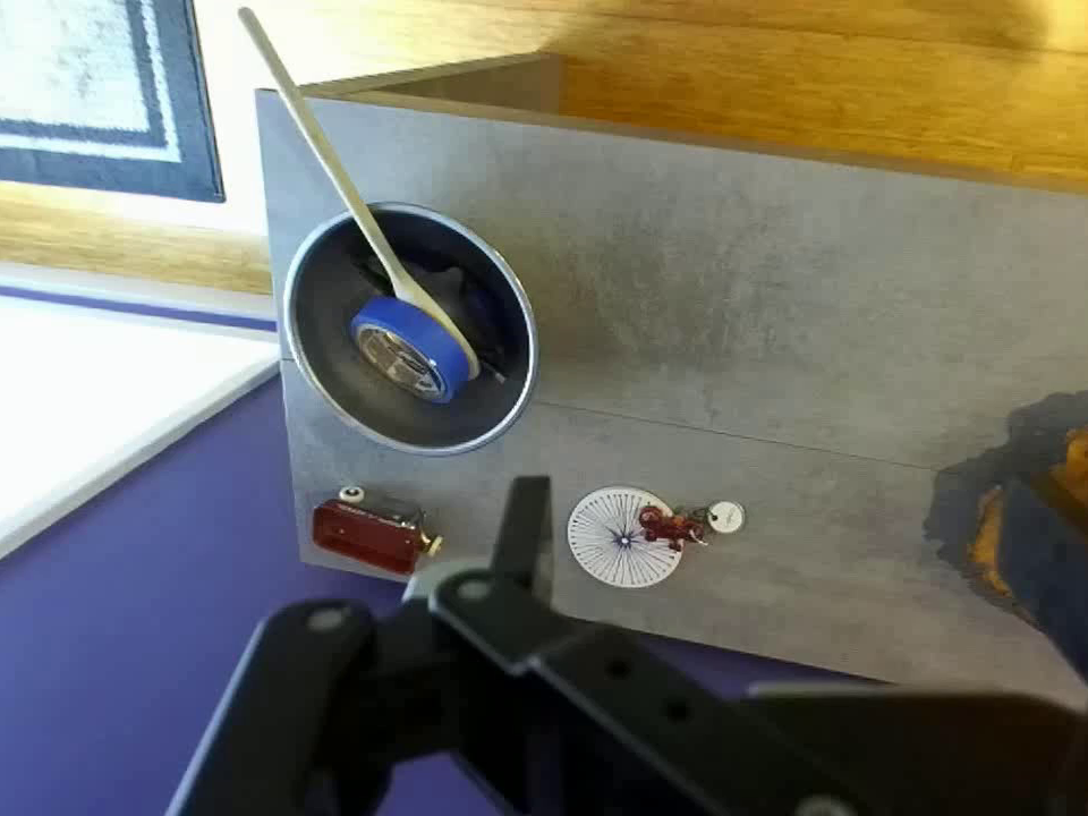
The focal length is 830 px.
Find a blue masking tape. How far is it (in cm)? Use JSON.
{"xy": [404, 341], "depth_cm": 61.1}
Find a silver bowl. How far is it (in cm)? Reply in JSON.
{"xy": [428, 428], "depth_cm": 66.2}
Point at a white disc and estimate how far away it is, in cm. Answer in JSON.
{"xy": [630, 562], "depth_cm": 75.8}
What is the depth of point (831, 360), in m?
0.637
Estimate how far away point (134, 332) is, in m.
1.472
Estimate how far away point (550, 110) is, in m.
1.268
